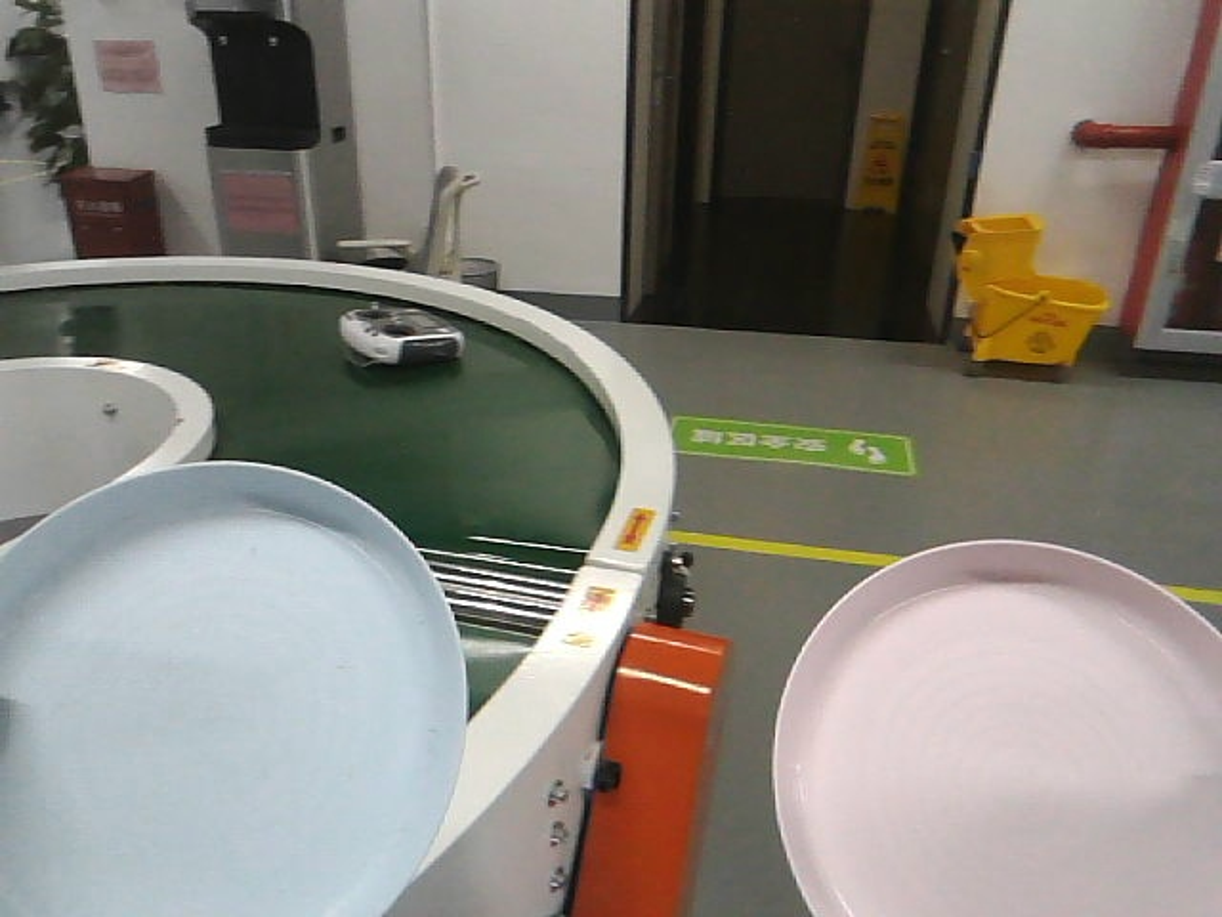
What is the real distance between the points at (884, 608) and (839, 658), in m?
0.029
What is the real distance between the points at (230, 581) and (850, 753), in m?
0.252
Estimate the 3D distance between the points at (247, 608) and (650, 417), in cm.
93.1
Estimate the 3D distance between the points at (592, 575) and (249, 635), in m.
0.611
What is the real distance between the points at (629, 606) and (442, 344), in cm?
69.3
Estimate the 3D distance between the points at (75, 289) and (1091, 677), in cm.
188.0
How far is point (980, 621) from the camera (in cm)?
38.8
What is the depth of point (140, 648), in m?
0.346
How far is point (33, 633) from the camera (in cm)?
34.3
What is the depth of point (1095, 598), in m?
0.380
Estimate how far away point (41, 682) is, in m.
0.339
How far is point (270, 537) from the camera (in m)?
0.367
